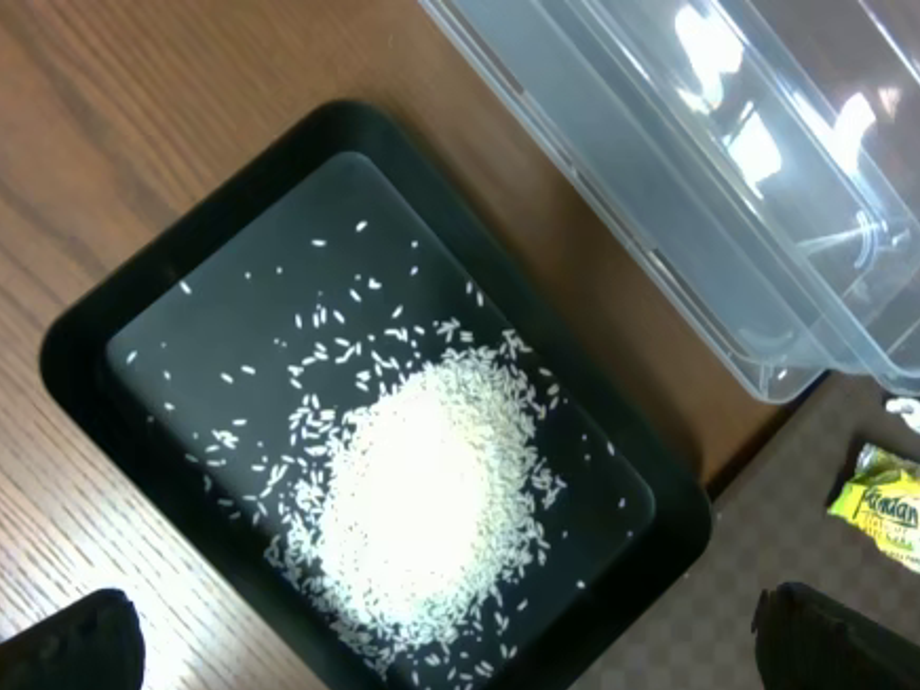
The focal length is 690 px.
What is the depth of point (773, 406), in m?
0.373
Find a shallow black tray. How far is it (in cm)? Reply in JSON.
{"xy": [174, 309], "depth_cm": 32.4}
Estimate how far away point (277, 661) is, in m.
0.330
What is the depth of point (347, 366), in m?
0.335
